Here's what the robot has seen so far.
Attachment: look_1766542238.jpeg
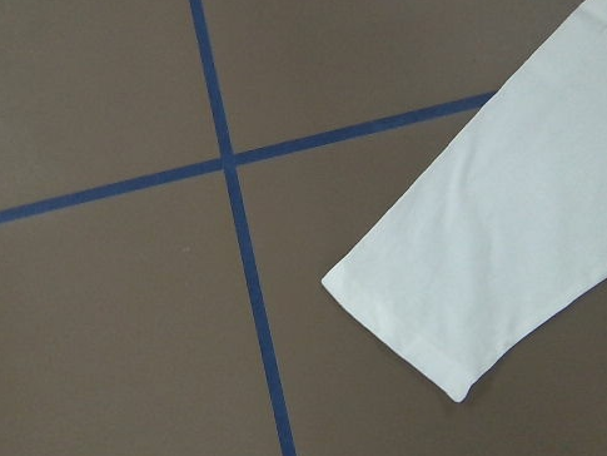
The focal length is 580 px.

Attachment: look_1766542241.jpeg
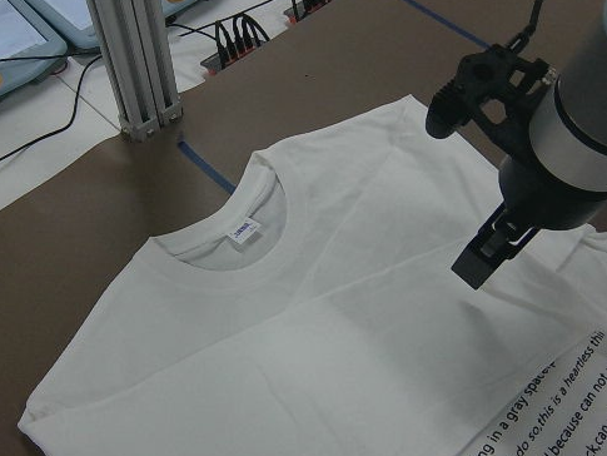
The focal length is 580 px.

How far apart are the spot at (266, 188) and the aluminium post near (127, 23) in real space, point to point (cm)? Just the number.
21.1

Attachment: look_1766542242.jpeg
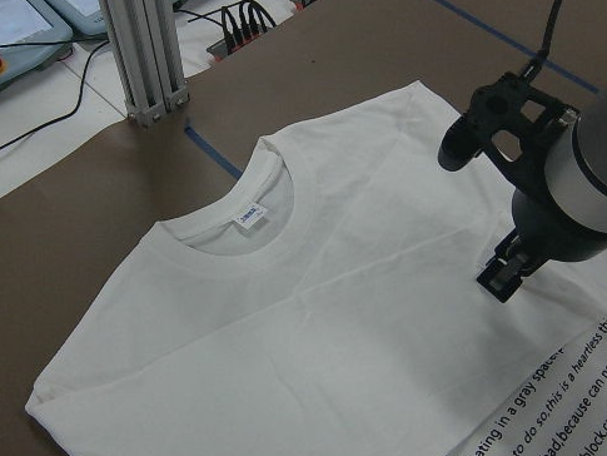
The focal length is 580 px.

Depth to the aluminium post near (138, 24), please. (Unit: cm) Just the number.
55.2

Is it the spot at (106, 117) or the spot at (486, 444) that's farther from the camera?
spot at (106, 117)

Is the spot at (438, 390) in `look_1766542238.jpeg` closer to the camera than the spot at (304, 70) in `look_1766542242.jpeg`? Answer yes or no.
Yes

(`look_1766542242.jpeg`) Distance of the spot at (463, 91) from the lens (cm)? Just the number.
69.8

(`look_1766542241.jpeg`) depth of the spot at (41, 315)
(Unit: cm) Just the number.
53.0

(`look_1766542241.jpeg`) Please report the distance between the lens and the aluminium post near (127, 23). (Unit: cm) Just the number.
54.0

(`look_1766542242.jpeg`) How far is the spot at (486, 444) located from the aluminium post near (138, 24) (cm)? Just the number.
48.4

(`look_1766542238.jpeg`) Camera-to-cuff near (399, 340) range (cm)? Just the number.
43.3

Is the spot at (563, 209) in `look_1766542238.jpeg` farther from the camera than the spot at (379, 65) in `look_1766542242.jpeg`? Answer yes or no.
No

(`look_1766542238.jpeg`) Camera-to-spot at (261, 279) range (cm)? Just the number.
44.5

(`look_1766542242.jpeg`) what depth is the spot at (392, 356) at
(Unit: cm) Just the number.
50.9

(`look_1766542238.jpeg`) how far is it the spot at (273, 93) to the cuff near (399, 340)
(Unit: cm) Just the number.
21.7

